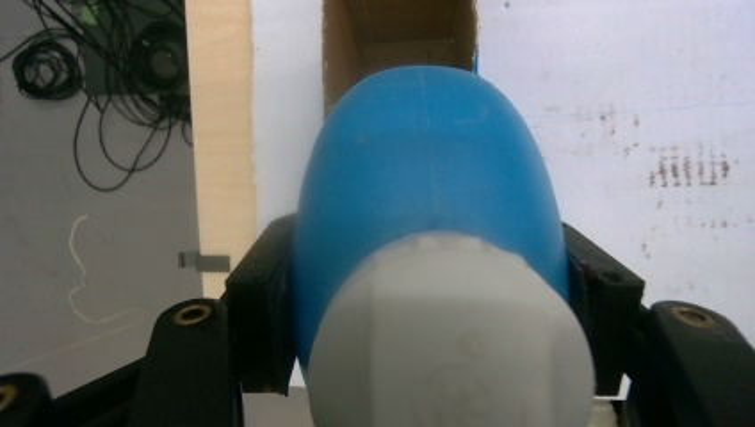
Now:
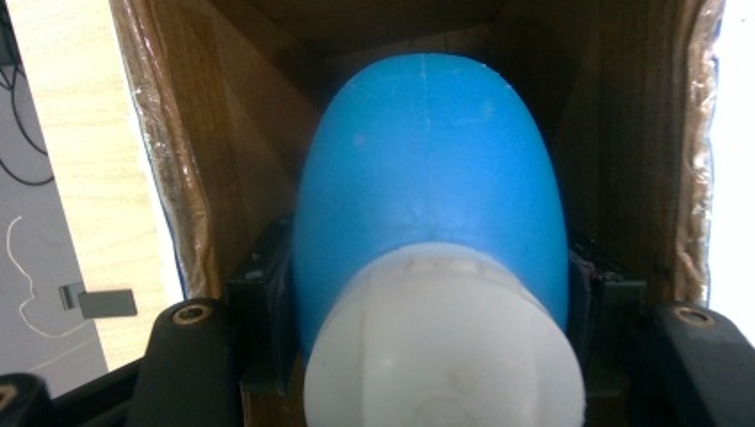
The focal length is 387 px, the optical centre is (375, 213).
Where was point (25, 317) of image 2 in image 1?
[73, 303]
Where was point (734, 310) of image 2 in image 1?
hidden
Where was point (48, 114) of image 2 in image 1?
[202, 146]
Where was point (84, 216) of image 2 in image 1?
[210, 207]
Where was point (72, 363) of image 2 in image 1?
[106, 347]
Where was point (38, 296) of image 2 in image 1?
[88, 285]
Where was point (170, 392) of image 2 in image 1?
on the gripper
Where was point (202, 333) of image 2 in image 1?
on the gripper
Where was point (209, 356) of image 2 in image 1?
on the gripper
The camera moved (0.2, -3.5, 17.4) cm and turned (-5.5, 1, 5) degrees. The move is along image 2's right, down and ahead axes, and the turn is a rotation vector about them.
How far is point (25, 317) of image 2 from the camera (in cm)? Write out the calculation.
Same point in image 1: (73, 303)
Lens distortion: small
With the camera's turn undone = (73, 303) rotated by (5.5, -1, -5) degrees = (76, 291)
Parallax in x = 76 − 25 = 51 px
Pixels from centre = 76 − 375 = -299 px
Depth = (focal length × move right − pixels from centre × move ahead) / parallax = (387 × 0.2 − (-299) × 17.4) / 51 = (77.4 − (-5202.6)) / 51 = 5280 / 51 = 103.5 cm
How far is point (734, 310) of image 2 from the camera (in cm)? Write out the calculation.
Same point in image 1: hidden, so can't triangulate
Estimated depth ≈ 22.8 cm
